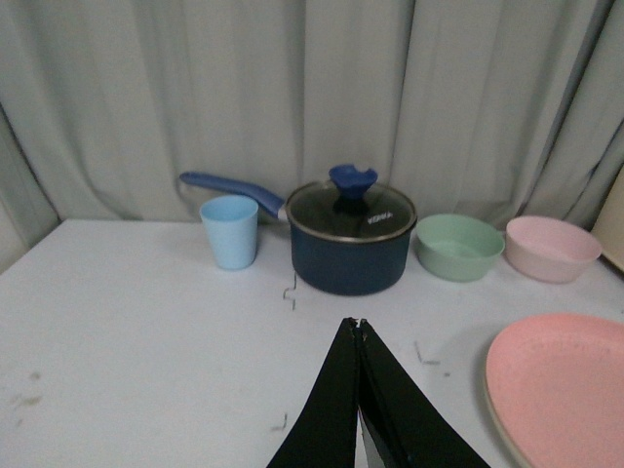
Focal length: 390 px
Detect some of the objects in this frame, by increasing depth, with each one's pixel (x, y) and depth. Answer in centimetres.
pink plate: [555, 382]; 37.4 cm
light blue cup: [230, 222]; 48.5 cm
pink bowl: [550, 250]; 58.0 cm
green bowl: [451, 247]; 58.3 cm

